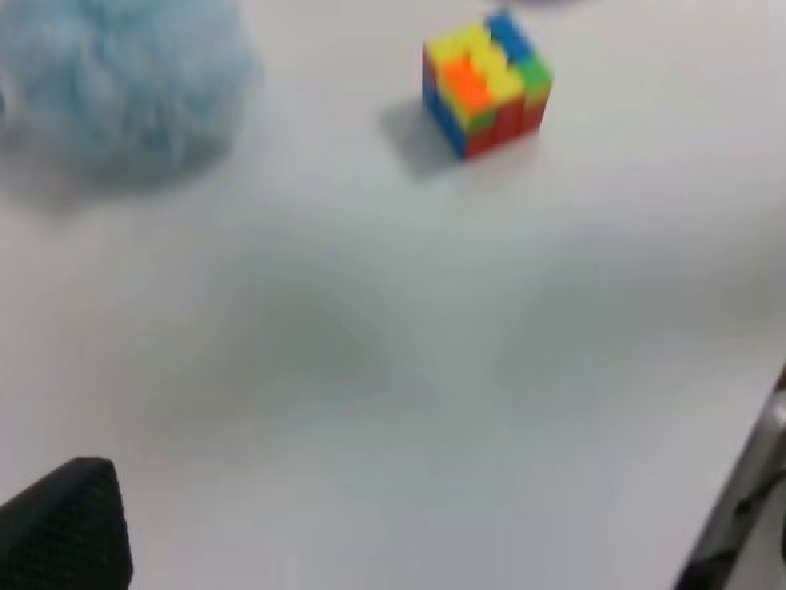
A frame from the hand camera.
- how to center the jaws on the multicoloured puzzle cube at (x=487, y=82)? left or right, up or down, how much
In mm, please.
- 35 mm right, then 7 mm up
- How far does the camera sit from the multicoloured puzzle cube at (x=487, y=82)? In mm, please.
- 487 mm
